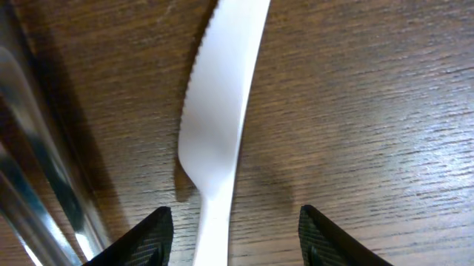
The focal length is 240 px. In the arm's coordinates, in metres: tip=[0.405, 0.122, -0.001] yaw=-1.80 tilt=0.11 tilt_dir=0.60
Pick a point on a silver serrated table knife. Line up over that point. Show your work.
Silver serrated table knife: at (215, 107)
Going straight down, the gripper lands at: (237, 204)
Error right in the image ≈ -0.008 m
Error up in the image ≈ 0.042 m
Image right, in the arm's axes = (cos(yaw), sin(yaw)) = (cos(-1.80), sin(-1.80)) = (-0.227, -0.974)
Image up, in the arm's axes = (-sin(yaw), cos(yaw)) = (0.974, -0.227)
Move = error right * image right + error up * image up = -0.008 * (-0.227, -0.974) + 0.042 * (0.974, -0.227) = (0.043, -0.002) m
Target = tip + move = (0.405, 0.122) + (0.043, -0.002) = (0.448, 0.120) m
Length of the move = sqrt(0.043^2 + (-0.002)^2) = 0.043 m
Lined up before the move (within 0.02 m)? 0.043 >= 0.02, so no
